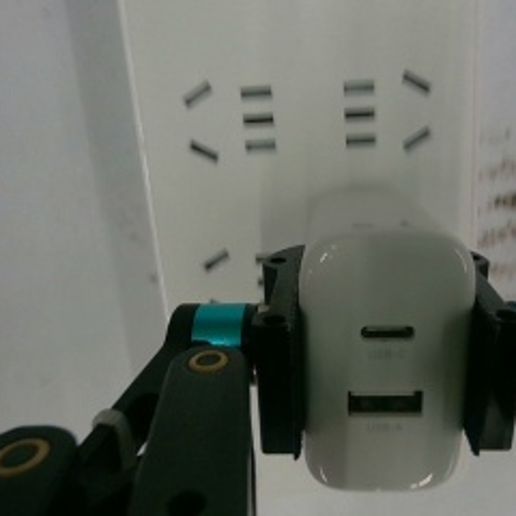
Determine the physical width of the usb charger. Answer in a sentence.
Answer: A gripper closing on the usb charger needs an opening of about 2.8 cm.
Estimate the camera's range to the usb charger. Answer in a sentence.
Answer: The distance between the lens and the usb charger is 8.3 cm.
